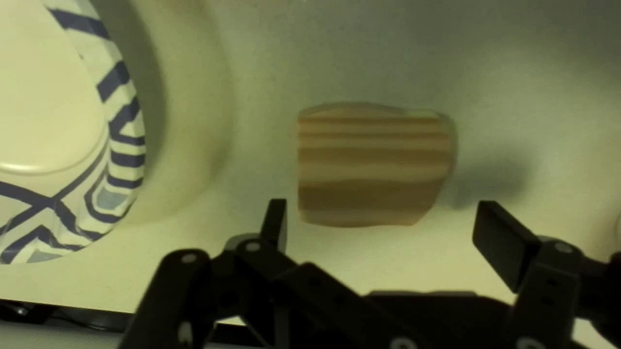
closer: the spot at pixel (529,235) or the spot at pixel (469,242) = the spot at pixel (529,235)
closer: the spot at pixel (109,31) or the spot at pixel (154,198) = the spot at pixel (109,31)
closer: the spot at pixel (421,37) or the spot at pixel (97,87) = the spot at pixel (97,87)
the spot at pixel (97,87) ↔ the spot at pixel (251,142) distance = 2.5 inches
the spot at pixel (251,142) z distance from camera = 6.3 inches
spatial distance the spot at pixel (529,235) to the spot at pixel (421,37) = 3.2 inches
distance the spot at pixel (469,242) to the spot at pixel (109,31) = 7.7 inches
